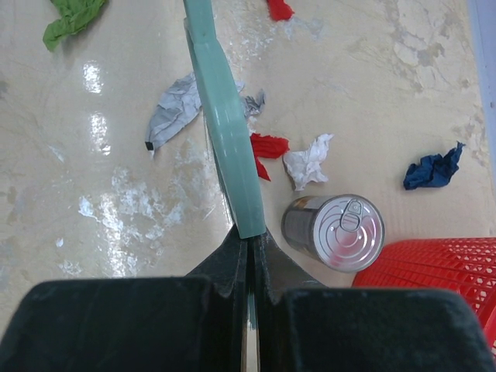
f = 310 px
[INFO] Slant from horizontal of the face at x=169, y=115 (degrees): 9 deg
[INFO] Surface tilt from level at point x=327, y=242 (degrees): 3 deg
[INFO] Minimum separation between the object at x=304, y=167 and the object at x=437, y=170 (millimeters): 106 mm
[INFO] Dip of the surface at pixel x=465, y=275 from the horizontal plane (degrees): 82 deg
